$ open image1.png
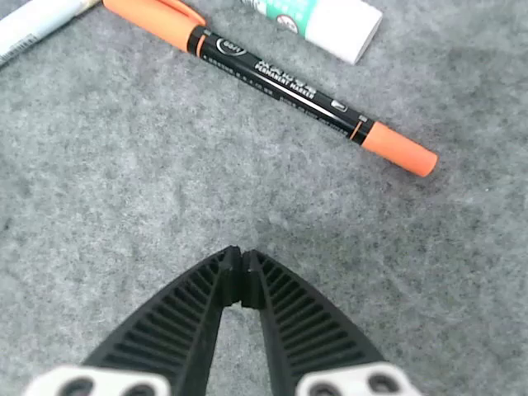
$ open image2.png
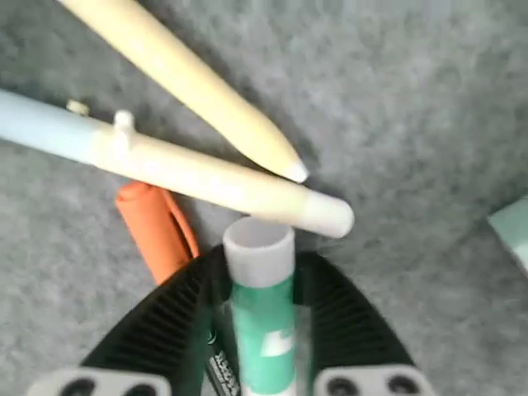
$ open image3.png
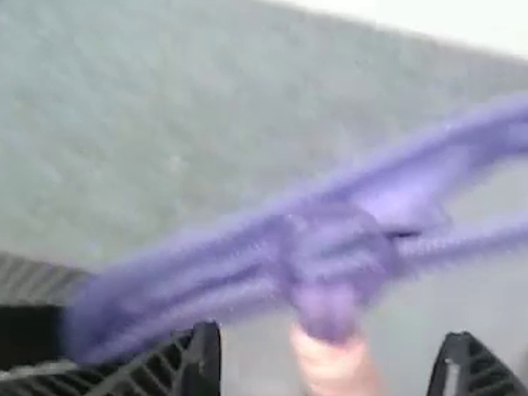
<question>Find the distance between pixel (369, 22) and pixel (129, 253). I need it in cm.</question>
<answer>27.4 centimetres</answer>
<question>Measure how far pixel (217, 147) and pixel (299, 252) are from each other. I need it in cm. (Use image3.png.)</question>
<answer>32.5 centimetres</answer>
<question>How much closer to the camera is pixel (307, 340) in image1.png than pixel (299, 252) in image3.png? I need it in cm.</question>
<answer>4.0 centimetres</answer>
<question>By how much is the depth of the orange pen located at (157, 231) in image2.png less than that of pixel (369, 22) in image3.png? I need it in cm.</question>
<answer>40.7 centimetres</answer>
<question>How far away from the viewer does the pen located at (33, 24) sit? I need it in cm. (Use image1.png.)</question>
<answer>14.4 centimetres</answer>
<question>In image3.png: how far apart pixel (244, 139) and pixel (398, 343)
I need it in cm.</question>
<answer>18.4 centimetres</answer>
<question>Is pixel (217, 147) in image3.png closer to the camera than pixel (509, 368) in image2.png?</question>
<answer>no</answer>
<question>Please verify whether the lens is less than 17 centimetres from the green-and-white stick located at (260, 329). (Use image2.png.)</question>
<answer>yes</answer>
